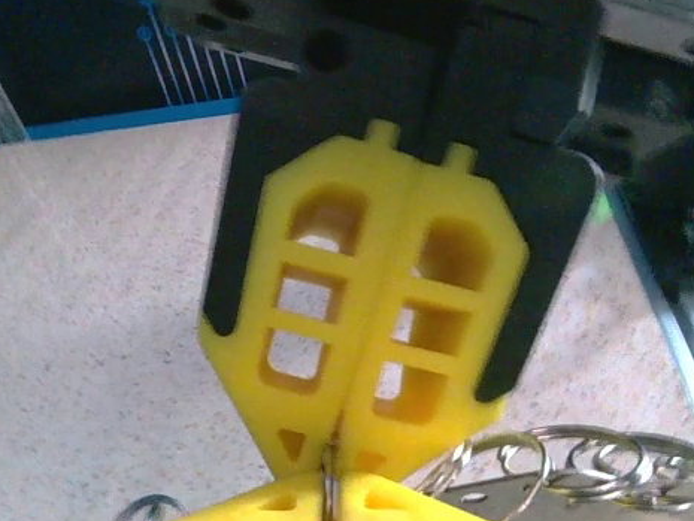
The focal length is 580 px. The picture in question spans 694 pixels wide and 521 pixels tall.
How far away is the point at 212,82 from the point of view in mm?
757

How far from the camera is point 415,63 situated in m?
0.08

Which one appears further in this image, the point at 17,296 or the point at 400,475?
the point at 17,296

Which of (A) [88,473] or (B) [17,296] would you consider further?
(B) [17,296]

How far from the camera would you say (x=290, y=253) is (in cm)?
8.5

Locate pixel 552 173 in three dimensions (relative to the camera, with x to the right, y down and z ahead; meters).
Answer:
(0.029, -0.012, 0.083)

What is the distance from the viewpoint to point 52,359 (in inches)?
16.65

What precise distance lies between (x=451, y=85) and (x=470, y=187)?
14 millimetres

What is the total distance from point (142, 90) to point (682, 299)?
26.62 inches

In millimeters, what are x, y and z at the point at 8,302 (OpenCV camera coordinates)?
(-295, 36, 488)

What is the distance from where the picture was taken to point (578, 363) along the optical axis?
345 millimetres

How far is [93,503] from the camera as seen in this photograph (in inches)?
12.66

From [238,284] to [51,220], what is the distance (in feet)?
1.90

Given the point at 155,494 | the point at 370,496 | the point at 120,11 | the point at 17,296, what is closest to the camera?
the point at 370,496

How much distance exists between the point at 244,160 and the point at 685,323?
0.35 metres

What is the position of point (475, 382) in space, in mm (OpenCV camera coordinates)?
(20, 19, 90)

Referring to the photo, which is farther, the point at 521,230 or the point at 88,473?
the point at 88,473

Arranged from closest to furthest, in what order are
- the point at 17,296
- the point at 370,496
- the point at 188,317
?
1. the point at 370,496
2. the point at 188,317
3. the point at 17,296

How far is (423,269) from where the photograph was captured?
0.316 feet

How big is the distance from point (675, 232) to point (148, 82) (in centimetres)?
63.9

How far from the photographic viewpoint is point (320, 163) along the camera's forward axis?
0.08 m

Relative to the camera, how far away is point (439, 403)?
9.1 cm
